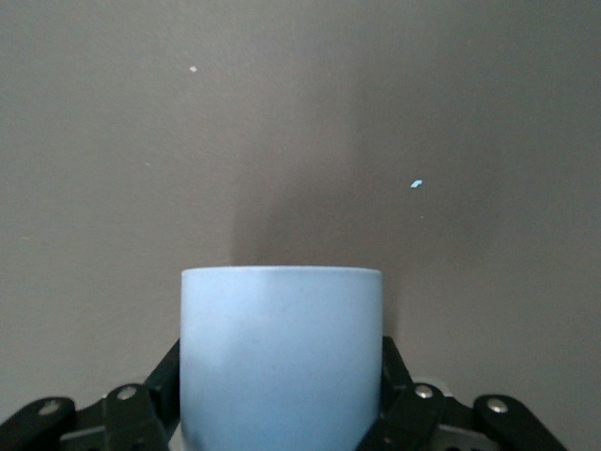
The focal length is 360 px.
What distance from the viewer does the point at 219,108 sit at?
22.7 centimetres

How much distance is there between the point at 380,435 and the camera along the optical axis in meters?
0.09

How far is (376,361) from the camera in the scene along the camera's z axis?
0.11m

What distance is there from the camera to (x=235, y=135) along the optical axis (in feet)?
0.74

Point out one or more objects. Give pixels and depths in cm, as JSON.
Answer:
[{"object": "pale-blue wall", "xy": [282, 362], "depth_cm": 9.6}]

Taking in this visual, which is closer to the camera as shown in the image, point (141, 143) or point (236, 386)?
point (236, 386)

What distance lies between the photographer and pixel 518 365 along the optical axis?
8.91 inches

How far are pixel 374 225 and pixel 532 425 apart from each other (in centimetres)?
14.4

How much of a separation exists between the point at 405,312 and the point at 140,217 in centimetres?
17.4

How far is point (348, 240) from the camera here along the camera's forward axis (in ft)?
0.74

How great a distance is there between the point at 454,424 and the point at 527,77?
228 mm

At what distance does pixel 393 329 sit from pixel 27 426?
18.3cm

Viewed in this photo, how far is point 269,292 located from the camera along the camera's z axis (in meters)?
0.10

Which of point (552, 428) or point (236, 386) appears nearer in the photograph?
point (236, 386)

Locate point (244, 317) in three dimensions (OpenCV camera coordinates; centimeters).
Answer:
(-1.6, 2.4, 9.8)

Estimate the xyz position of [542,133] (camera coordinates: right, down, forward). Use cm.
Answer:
(15.5, -6.0, 23.3)

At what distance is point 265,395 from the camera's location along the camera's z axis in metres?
0.10
